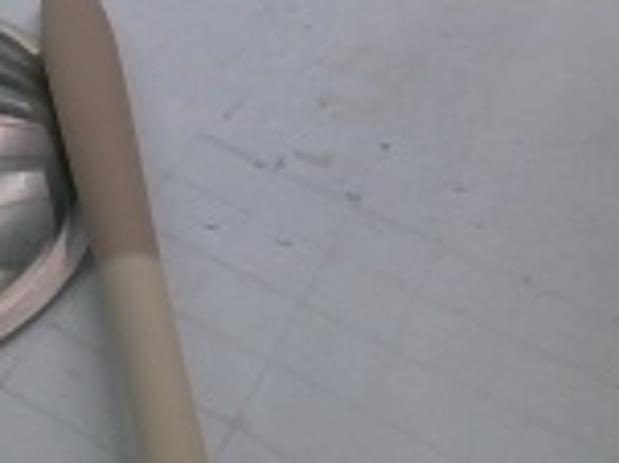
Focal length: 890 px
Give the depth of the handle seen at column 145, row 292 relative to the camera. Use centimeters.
19.7 centimeters
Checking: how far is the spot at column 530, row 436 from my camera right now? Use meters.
0.218 meters
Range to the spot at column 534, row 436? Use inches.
8.6 inches
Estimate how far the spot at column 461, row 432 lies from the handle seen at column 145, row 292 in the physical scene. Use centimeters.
7.7 centimeters
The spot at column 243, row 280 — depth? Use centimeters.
22.5 centimeters
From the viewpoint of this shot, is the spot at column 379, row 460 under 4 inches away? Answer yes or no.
no
